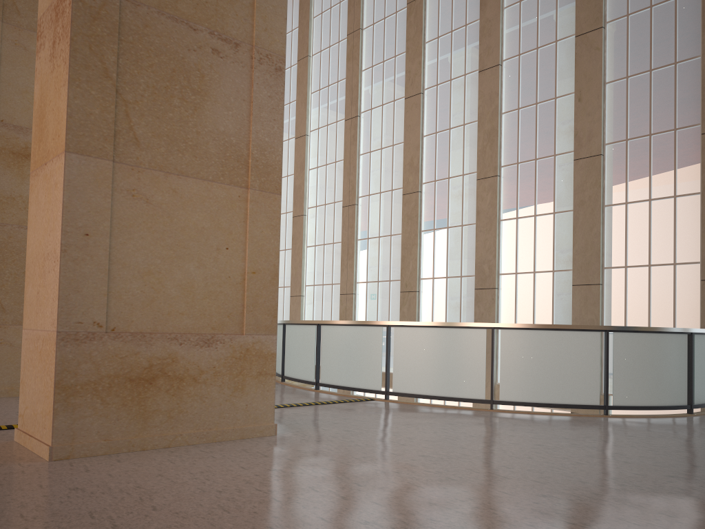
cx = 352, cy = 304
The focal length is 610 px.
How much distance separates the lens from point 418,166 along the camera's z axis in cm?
2140

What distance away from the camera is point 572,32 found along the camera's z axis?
17.4m

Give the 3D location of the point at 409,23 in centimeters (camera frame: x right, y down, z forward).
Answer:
(208, -1015, 2203)

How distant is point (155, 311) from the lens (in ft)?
25.3

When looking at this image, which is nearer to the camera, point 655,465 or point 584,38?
point 655,465

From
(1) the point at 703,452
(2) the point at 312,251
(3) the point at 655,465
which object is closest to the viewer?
(3) the point at 655,465

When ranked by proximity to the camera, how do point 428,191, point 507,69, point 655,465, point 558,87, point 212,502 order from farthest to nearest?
point 428,191 > point 507,69 > point 558,87 > point 655,465 > point 212,502

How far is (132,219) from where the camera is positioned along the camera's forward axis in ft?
24.7

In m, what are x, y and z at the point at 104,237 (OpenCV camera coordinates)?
(-2.97, -0.80, 7.28)

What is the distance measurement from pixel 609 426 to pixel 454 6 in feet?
52.1

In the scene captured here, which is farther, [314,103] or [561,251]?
[314,103]

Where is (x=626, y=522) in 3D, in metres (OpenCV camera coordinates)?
(2.31, 1.84, 5.14)

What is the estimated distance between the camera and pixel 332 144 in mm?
25284

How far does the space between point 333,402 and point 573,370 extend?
16.0ft

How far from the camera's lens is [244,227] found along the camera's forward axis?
8.61 meters

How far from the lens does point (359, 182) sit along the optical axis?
23887 mm

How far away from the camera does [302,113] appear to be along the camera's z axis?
2670 centimetres

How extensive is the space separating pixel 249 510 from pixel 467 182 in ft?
54.0

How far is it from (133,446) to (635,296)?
13.1m

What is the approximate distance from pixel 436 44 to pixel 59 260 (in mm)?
17772

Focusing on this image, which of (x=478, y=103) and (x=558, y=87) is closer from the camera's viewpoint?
(x=558, y=87)

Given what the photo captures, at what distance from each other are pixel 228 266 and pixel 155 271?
106 cm

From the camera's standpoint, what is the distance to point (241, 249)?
8.58 metres
